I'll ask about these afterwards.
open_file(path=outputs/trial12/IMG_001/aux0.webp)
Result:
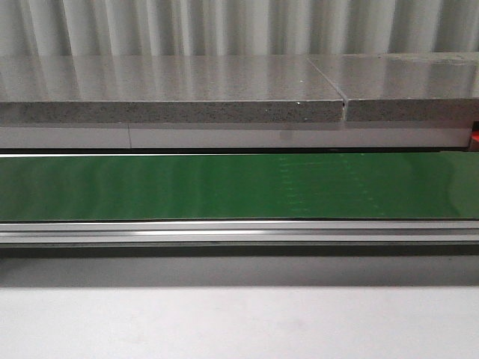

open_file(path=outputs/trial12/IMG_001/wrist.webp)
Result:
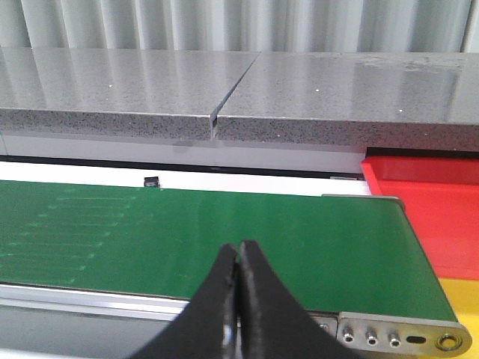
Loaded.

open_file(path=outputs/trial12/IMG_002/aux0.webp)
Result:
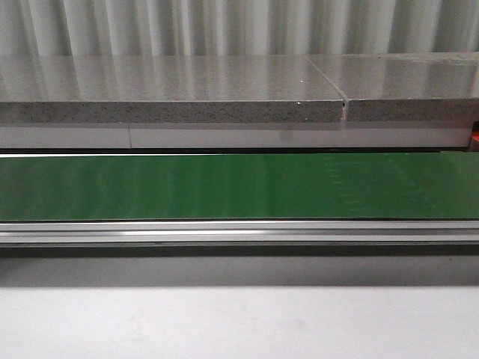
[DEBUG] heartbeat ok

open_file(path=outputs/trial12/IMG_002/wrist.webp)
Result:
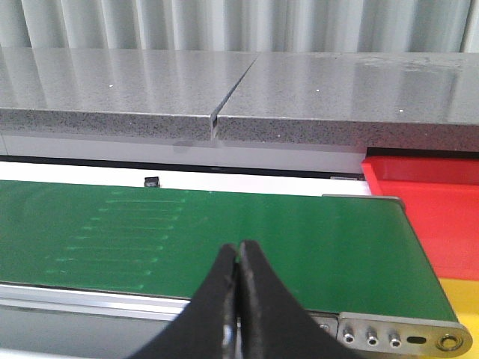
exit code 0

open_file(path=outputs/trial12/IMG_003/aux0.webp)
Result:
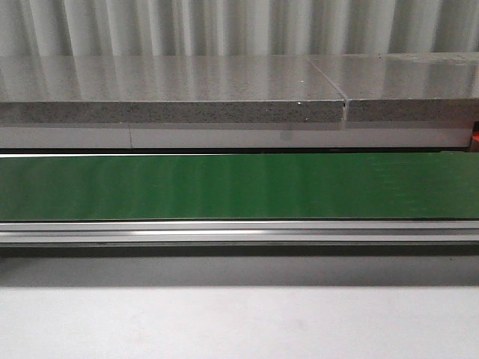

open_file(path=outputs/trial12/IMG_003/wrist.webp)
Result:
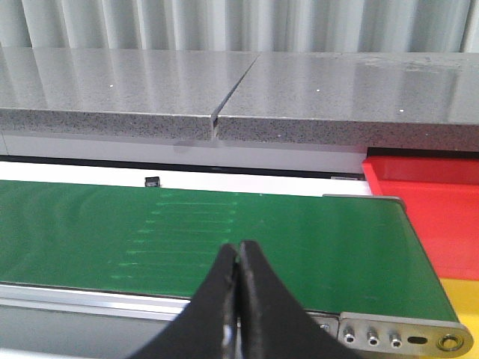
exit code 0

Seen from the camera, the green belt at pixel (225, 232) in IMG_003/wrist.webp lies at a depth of 321 mm.
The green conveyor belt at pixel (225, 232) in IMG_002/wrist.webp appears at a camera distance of 321 mm.
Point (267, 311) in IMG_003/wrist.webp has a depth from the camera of 76 mm.
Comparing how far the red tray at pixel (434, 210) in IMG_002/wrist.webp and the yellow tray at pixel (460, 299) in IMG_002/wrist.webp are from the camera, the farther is the red tray.
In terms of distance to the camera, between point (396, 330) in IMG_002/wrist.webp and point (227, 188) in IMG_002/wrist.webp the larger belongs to point (227, 188) in IMG_002/wrist.webp.
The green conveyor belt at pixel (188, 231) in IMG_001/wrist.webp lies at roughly 324 mm from the camera.
